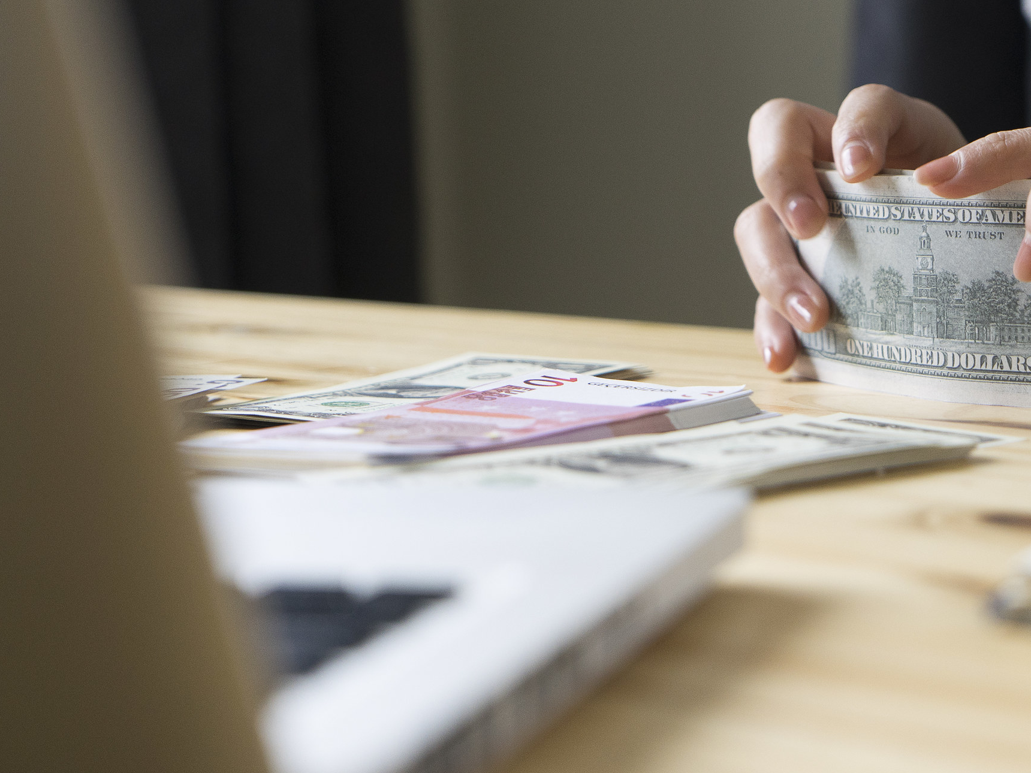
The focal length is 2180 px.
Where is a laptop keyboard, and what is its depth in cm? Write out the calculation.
Position in the image: (333, 619)
Edge pixels: (265, 632), (452, 594)
Size in the image = √((452 - 265)² + (632 - 594)²) = 191 px
Physical size ≈ 3.8 cm
Depth = focal length × physical size / size in the image = 2180 × 3.8 / 191 = 43.4 cm
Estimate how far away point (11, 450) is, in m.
0.36
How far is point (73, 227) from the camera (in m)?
0.35
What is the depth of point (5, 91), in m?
0.35
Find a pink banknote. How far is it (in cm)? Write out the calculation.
Position in the image: (493, 418)
Edge pixels: (186, 445), (747, 391)
Size in the image = √((747 - 186)² + (445 - 391)²) = 564 px
Physical size ≈ 17.3 cm
Depth = focal length × physical size / size in the image = 2180 × 17.3 / 564 = 66.9 cm
